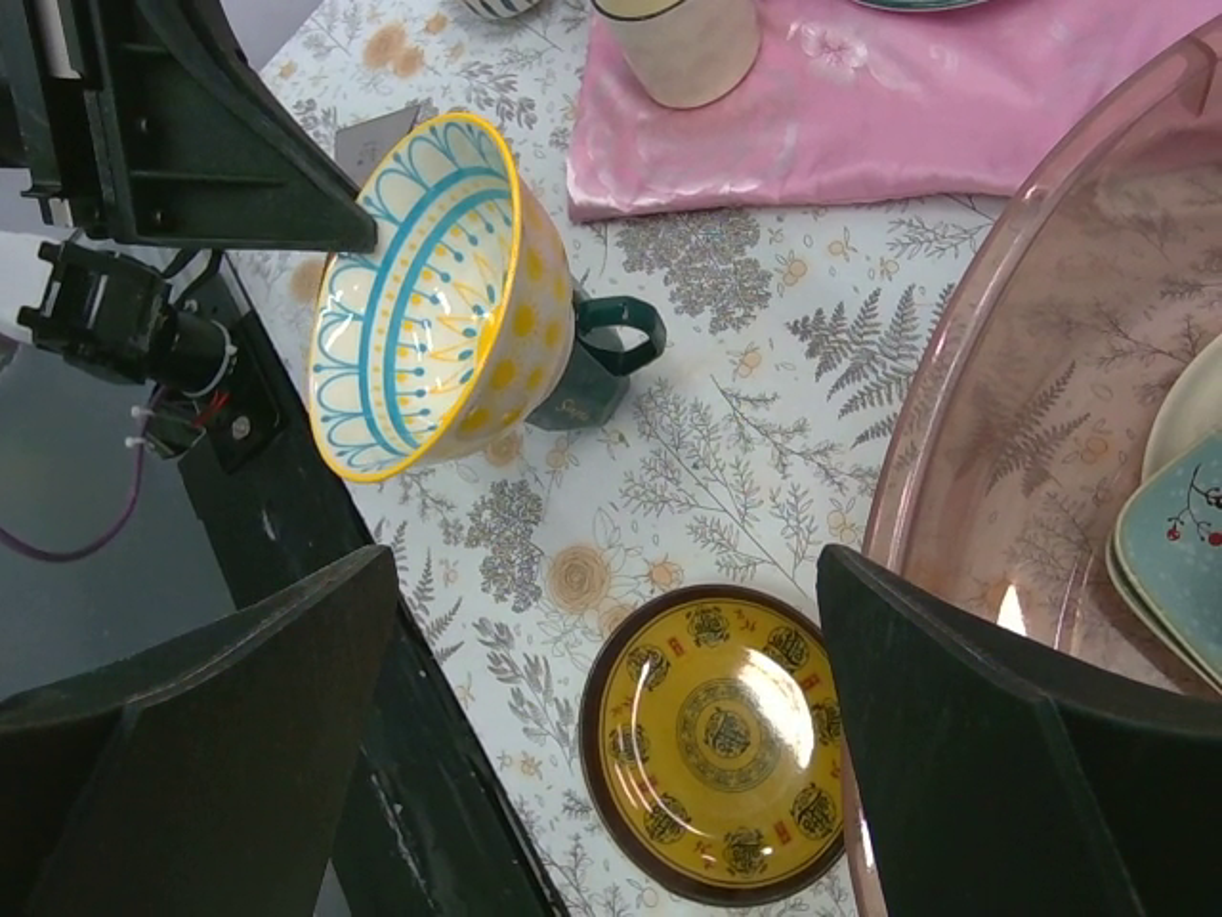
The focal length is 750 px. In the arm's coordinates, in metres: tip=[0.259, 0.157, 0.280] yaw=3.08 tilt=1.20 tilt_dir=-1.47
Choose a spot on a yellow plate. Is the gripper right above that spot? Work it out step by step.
Yellow plate: pixel (711, 711)
Spot straight below the gripper: (818, 645)
Error right in the image ≈ -0.055 m
Error up in the image ≈ -0.032 m
Image right, in the arm's axes = (cos(yaw), sin(yaw)) = (cos(3.08), sin(3.08)) = (-0.998, 0.062)
Image up, in the arm's axes = (-sin(yaw), cos(yaw)) = (-0.062, -0.998)
Move = error right × image right + error up × image up = -0.055 × (-0.998, 0.062) + (-0.032) × (-0.062, -0.998) = (0.057, 0.029) m
Target = tip + move = (0.259, 0.157) + (0.057, 0.029) = (0.316, 0.186) m
Length of the move = √(0.057² + 0.029²) = 0.064 m
Lined up (within 0.02 m)? 0.064 ≥ 0.02, so no
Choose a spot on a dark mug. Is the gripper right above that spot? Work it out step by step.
Dark mug: pixel (592, 386)
Spot straight below the gripper: (818, 645)
Error right in the image ≈ -0.101 m
Error up in the image ≈ 0.137 m
Image right, in the arm's axes = (cos(yaw), sin(yaw)) = (cos(3.08), sin(3.08)) = (-0.998, 0.062)
Image up, in the arm's axes = (-sin(yaw), cos(yaw)) = (-0.062, -0.998)
Move = error right × image right + error up × image up = -0.101 × (-0.998, 0.062) + 0.137 × (-0.062, -0.998) = (0.092, -0.143) m
Target = tip + move = (0.259, 0.157) + (0.092, -0.143) = (0.351, 0.014) m
Length of the move = √(0.092² + (-0.143)²) = 0.170 m
Lined up (within 0.02 m)? 0.170 ≥ 0.02, so no
